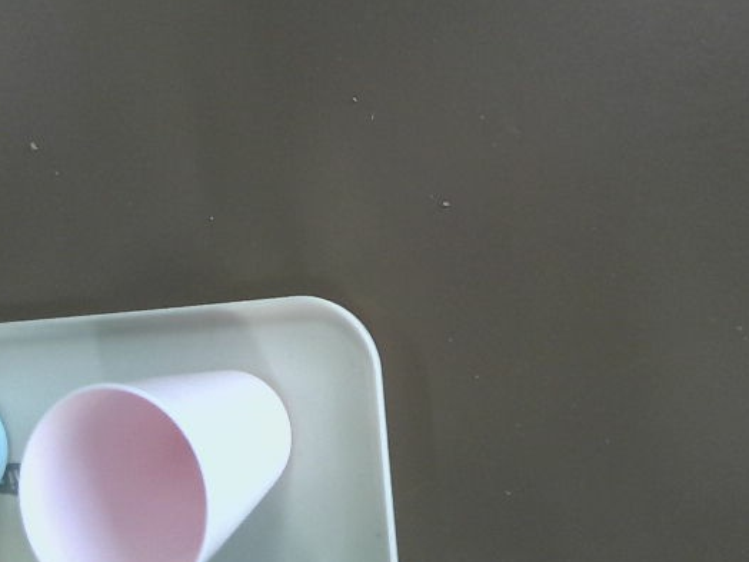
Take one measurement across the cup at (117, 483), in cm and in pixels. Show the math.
Actual span ~ 9.8 cm
Edge pixels: (20, 494), (283, 467)
Span in pixels = sqrt((283 - 20)**2 + (494 - 467)**2) = 264 px
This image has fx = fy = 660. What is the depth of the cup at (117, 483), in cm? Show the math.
Distance from the camera = focal length * actual span / span in pixels = 660 * 9.8 / 264 = 24.5 cm
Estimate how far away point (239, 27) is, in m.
0.306
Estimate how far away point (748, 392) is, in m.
0.252
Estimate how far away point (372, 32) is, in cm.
29.0
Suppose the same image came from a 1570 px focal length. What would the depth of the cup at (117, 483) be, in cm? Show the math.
Distance from the camera = focal length * actual span / span in pixels = 1570 * 9.8 / 264 = 58.3 cm
